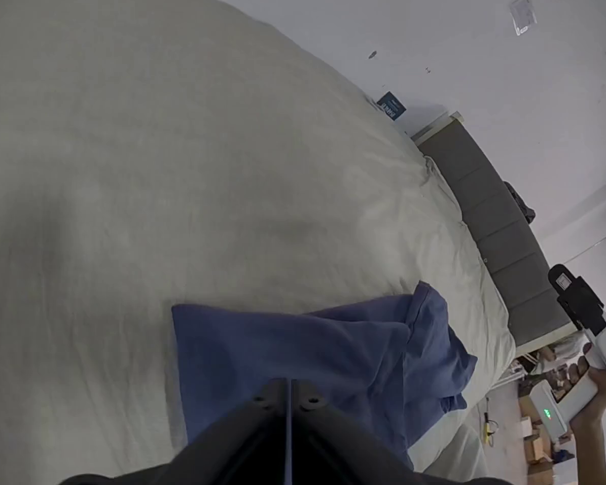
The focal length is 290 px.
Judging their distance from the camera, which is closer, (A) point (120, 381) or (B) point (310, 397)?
(B) point (310, 397)

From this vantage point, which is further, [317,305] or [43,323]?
[317,305]

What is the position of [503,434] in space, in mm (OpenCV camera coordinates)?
(2271, 2096, 2221)

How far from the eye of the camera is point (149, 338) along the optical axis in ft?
0.479

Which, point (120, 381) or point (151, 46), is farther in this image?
point (151, 46)

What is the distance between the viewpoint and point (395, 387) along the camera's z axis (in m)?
0.246

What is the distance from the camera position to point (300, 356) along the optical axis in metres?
0.199

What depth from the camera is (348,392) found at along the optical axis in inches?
8.40

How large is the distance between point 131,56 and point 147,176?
6.95 inches

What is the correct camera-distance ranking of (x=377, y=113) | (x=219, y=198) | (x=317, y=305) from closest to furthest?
1. (x=219, y=198)
2. (x=317, y=305)
3. (x=377, y=113)

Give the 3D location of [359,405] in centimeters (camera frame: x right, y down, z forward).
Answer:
(4.8, 13.5, 21.2)

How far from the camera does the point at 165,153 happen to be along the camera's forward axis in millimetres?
217

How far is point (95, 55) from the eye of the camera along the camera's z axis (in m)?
0.199

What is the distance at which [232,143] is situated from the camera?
29.1 cm

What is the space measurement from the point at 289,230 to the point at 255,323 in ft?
0.401

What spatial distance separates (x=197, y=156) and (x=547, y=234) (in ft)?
17.360

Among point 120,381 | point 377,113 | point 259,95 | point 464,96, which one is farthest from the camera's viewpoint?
point 464,96

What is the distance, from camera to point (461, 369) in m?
0.355

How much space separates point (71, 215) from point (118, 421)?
0.124m

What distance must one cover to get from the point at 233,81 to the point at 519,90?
1830 millimetres

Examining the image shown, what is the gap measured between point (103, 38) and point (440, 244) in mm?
871

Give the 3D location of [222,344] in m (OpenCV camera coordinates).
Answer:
(-0.050, 0.063, 0.167)

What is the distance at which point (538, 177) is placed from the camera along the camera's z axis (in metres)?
2.266
